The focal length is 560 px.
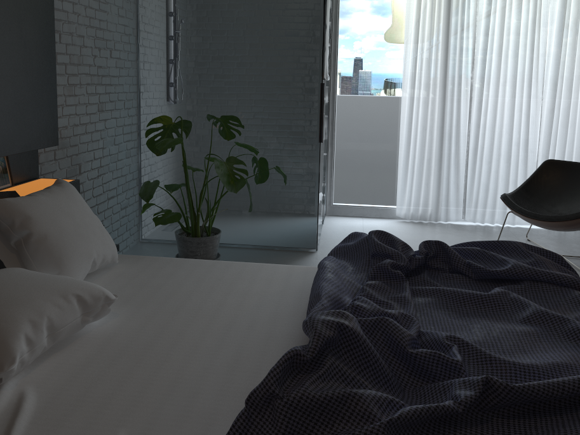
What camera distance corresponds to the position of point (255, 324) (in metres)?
1.99

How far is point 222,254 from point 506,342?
8.93 feet

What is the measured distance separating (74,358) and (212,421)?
1.77ft

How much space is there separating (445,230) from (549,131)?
127 cm

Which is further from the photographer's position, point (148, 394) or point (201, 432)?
point (148, 394)

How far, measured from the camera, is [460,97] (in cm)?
496

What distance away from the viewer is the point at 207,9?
398 centimetres

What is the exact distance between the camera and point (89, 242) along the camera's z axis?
228cm

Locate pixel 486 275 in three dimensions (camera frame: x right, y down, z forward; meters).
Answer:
(0.72, 0.21, 2.11)

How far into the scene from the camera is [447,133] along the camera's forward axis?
16.8 feet

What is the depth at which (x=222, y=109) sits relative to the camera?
4.15 metres

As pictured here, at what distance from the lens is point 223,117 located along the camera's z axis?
364 centimetres

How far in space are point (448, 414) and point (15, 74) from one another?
2124 millimetres

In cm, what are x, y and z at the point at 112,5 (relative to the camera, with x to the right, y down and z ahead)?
(-120, -143, 363)

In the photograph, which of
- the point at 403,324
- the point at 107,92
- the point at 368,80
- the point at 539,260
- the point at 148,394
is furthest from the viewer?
the point at 368,80

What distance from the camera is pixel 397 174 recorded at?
5.36 meters

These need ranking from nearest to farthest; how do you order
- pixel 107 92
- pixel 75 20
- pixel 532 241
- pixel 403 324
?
pixel 403 324 < pixel 75 20 < pixel 107 92 < pixel 532 241

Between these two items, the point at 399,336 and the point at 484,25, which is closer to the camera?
the point at 399,336

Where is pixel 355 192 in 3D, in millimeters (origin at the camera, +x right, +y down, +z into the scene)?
(632, -242, 5446)

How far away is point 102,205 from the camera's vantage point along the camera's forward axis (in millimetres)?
3736

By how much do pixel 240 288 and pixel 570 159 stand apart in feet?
12.8

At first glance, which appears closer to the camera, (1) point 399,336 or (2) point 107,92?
(1) point 399,336

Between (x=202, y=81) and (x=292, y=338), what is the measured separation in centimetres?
271
